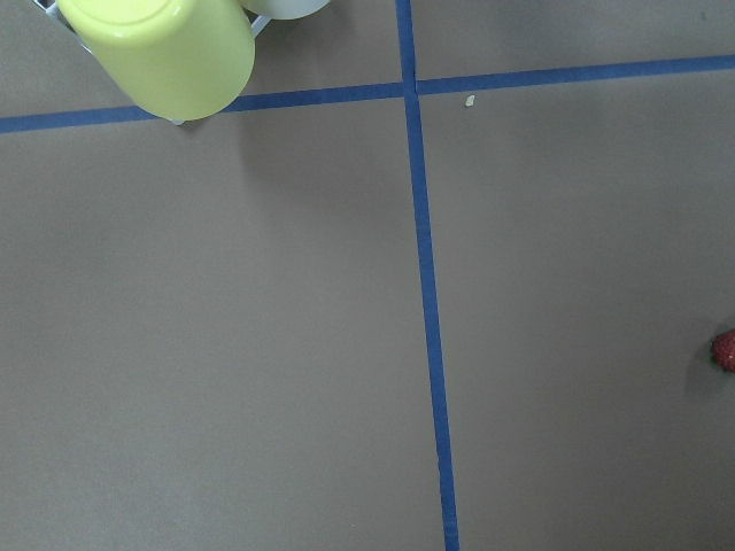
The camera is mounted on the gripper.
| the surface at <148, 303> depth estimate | 36.1 centimetres |
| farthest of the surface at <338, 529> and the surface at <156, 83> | the surface at <338, 529> |
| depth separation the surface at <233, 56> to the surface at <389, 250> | 11.2 centimetres |
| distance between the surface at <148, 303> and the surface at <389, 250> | 16.7 centimetres |
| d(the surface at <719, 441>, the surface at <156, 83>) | 42.4 centimetres |
